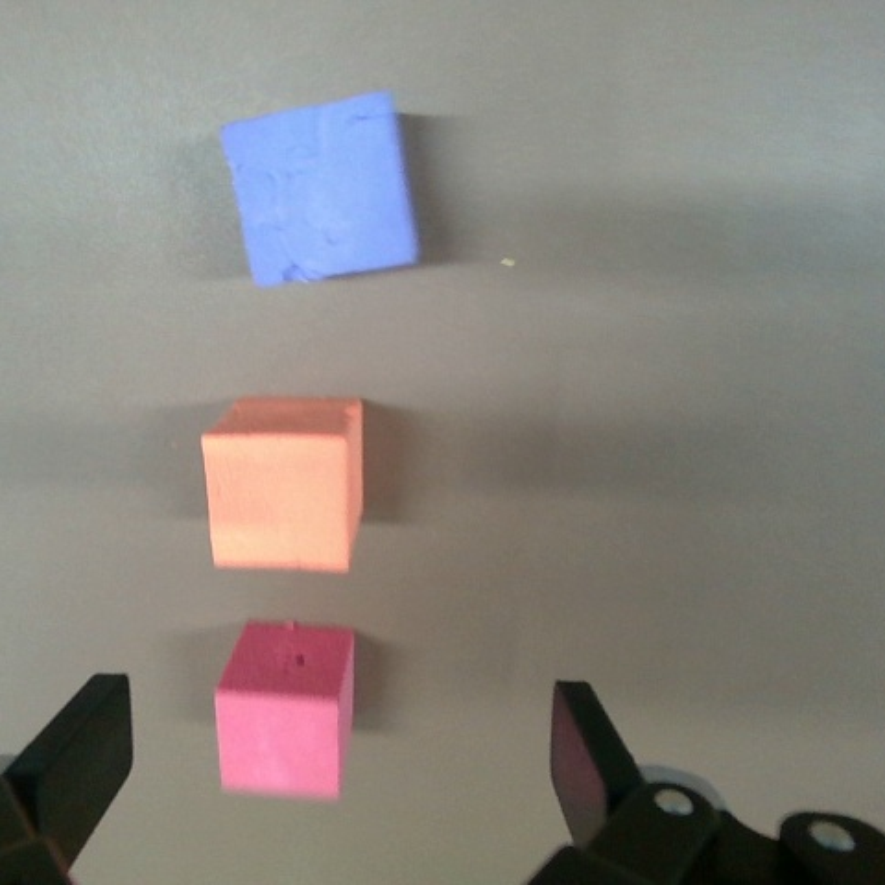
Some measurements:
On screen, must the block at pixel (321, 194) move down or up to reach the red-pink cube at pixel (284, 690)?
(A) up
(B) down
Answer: (B) down
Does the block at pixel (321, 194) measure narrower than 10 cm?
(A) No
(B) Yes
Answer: (B) Yes
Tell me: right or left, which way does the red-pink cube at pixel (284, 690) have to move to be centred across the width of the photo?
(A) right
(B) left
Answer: (A) right
